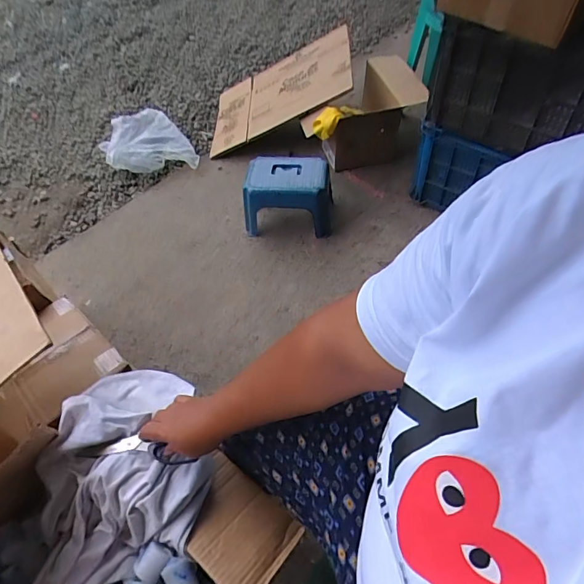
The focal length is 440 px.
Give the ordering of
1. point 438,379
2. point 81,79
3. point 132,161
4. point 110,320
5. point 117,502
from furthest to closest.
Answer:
point 81,79, point 132,161, point 110,320, point 117,502, point 438,379

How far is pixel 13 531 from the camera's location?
24.55 inches

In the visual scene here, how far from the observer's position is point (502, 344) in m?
0.23

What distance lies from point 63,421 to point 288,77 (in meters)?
1.63

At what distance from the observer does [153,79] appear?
6.902ft

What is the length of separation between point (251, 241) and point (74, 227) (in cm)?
65.7

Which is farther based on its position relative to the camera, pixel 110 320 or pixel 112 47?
pixel 112 47

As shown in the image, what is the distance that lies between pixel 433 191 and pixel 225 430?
1.23m

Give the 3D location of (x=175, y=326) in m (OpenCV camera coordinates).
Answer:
(-0.341, 0.102, 1.298)

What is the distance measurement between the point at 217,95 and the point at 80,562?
6.380 ft

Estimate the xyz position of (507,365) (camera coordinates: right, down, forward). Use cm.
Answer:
(10.4, 3.6, 21.4)

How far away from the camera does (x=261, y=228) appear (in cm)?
149.9

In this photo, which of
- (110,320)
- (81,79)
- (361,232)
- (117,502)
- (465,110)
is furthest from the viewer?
(81,79)

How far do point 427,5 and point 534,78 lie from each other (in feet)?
2.45

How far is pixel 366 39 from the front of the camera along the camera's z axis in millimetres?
2373

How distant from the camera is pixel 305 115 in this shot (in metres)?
1.57

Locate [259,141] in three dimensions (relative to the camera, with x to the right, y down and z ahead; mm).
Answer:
(-122, -567, 1666)

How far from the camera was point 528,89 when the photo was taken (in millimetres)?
1050

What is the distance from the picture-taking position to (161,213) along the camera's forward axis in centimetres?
155.6

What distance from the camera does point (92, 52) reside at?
2.32 m

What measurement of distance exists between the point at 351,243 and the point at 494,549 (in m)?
1.29

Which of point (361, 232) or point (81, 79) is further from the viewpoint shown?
point (81, 79)
